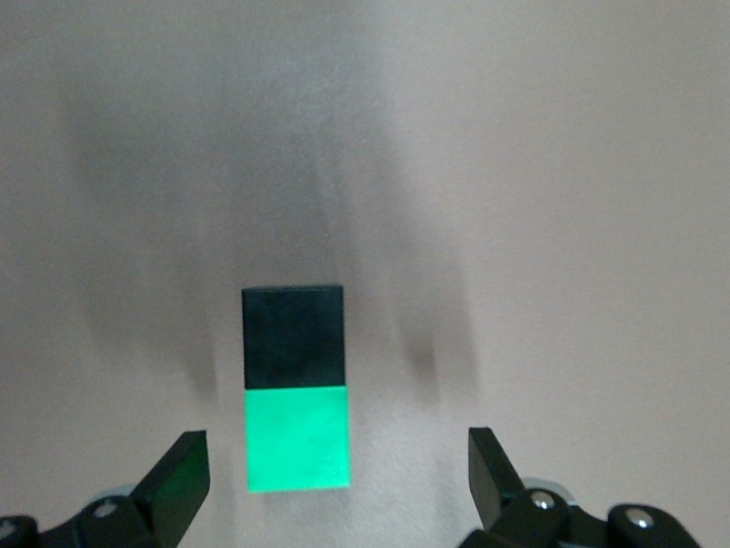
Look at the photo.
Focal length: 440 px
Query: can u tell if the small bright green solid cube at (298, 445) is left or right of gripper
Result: left
